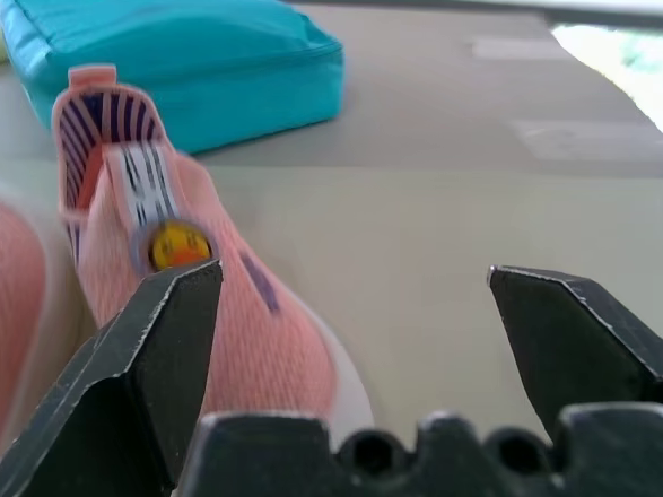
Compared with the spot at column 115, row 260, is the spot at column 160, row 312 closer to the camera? yep
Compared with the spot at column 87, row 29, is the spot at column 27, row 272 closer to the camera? yep
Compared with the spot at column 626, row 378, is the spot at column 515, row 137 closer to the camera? nope
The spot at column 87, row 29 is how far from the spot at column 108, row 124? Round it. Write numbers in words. five inches
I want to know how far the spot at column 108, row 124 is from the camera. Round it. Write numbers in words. seven inches
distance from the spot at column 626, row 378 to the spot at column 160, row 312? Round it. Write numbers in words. three inches
